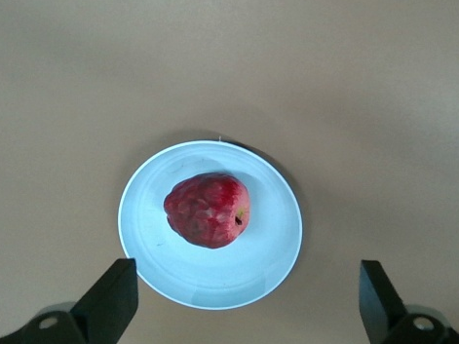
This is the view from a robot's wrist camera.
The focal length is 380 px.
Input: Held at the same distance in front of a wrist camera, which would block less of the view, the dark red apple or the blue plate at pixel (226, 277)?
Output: the dark red apple
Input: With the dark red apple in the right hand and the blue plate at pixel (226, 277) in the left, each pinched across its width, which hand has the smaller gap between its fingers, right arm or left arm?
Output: right arm
